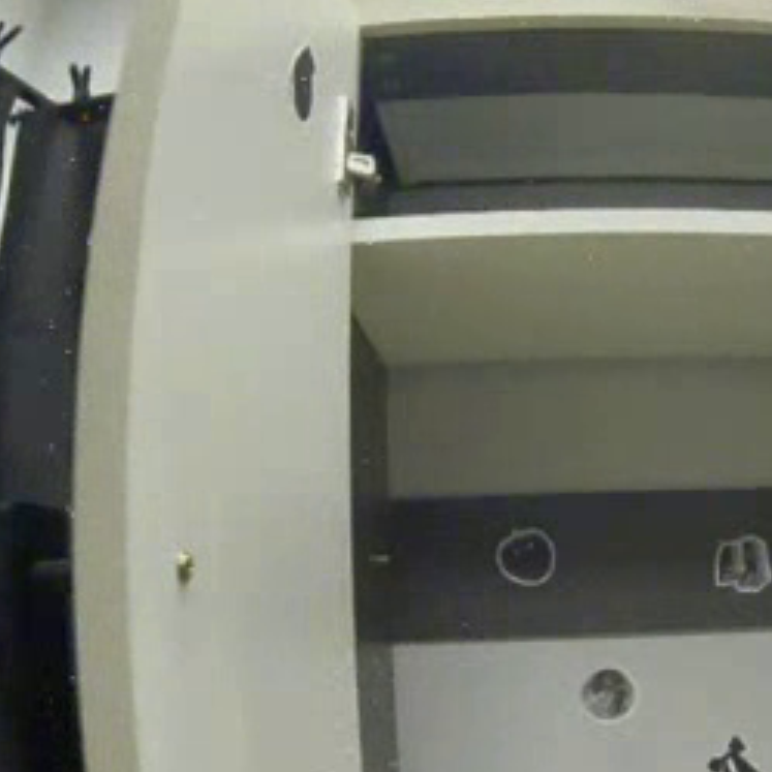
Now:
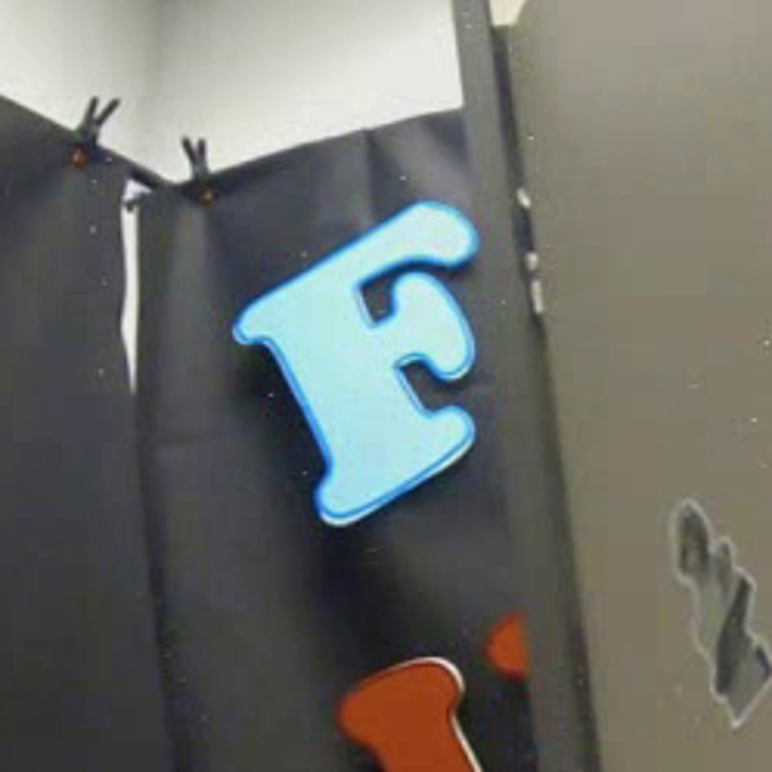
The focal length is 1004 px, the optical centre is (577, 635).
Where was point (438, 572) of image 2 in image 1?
hidden
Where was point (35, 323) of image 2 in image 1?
out of view
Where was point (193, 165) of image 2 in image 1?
[75, 89]
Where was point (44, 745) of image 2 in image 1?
out of view
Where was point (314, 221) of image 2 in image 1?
hidden
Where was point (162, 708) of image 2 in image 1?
out of view
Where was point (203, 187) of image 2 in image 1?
[80, 110]
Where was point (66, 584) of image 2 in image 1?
out of view
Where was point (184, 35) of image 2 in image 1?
out of view
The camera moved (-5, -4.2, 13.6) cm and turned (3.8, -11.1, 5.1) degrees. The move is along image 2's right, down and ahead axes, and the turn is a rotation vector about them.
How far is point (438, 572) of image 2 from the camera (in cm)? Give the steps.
Match in image 1: hidden, so can't triangulate
Estimated depth ~ 96.6 cm
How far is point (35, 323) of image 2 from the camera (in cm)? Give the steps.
Match in image 1: out of view, so can't triangulate
Estimated depth ~ 79.2 cm
